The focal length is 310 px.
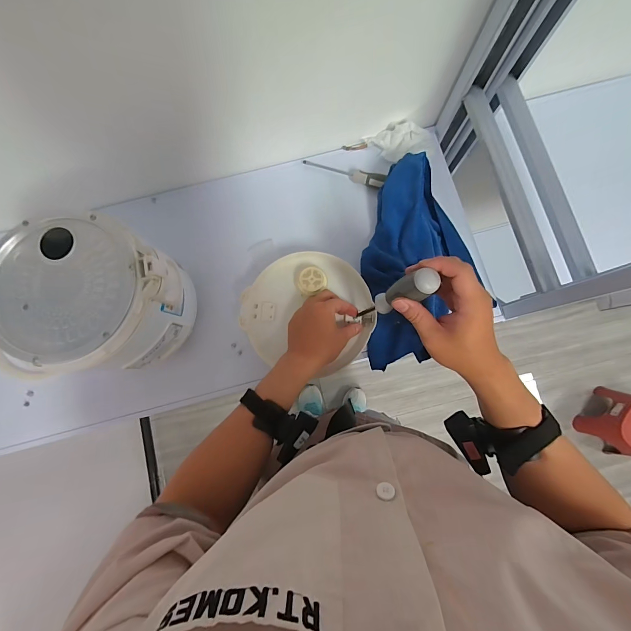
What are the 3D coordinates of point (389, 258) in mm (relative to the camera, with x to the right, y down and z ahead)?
(124, -96, 523)

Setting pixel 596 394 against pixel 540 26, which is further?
pixel 596 394

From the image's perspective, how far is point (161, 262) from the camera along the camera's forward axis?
0.397 meters

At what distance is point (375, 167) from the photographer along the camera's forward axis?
60.4 centimetres

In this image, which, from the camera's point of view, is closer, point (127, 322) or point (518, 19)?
point (127, 322)

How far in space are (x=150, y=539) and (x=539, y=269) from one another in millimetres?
593

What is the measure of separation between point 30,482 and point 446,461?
1137 millimetres

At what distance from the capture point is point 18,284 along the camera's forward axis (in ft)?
1.243

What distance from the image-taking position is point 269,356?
48.6cm

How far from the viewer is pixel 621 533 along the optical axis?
0.975ft

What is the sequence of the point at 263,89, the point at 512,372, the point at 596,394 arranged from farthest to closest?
the point at 596,394 → the point at 263,89 → the point at 512,372

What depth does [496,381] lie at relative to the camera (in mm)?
333

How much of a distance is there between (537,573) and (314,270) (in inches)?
16.54

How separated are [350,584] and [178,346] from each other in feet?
1.382

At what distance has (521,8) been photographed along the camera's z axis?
1.378ft

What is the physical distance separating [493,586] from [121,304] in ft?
1.370

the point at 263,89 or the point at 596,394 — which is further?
the point at 596,394

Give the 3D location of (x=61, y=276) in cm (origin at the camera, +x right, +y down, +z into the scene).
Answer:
(-30.9, -4.8, 37.9)

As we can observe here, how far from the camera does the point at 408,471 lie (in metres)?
0.292

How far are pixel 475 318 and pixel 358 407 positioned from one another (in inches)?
47.80

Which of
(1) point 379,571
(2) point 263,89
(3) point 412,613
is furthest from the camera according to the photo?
(2) point 263,89

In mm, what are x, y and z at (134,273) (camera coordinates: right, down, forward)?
(-215, -49, 369)

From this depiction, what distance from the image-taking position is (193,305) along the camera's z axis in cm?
52.5
